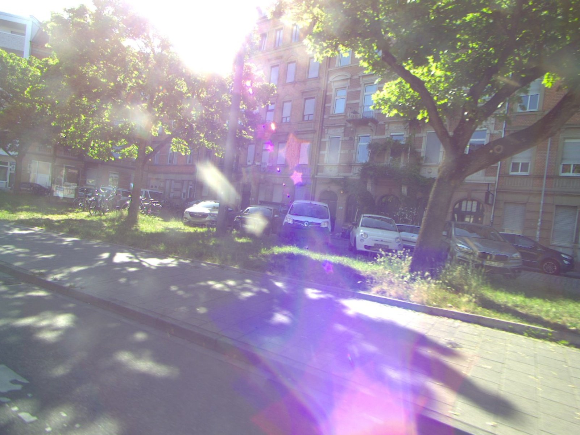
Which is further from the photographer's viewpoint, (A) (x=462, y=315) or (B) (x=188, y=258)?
(B) (x=188, y=258)

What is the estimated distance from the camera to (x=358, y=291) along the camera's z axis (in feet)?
21.4

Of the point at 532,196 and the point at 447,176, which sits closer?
the point at 447,176

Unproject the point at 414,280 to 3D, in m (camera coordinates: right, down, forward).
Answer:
(2.50, 1.21, 7.10)

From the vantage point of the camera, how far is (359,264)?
8707 mm

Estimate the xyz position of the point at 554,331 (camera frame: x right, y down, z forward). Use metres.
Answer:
(3.67, 1.52, 4.86)

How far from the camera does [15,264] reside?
6.72m

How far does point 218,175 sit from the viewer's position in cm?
3691

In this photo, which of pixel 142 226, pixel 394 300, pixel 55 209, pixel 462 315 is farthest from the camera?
pixel 55 209

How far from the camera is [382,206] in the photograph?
83.2 ft

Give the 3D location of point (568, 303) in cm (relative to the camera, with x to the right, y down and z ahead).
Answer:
(527, 156, 662)

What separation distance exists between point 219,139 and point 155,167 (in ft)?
108

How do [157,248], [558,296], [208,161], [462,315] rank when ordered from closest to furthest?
[462,315], [558,296], [157,248], [208,161]

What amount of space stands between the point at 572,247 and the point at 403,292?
17388 mm

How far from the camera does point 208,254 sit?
8.91 m

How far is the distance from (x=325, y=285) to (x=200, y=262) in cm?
309

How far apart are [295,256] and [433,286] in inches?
170

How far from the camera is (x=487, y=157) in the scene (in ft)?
22.4

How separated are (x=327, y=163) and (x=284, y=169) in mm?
4365

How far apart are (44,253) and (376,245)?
8.96 m

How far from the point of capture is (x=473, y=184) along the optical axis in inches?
839

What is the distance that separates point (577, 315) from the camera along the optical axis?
569 cm

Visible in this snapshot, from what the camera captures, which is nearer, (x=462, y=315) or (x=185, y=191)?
(x=462, y=315)
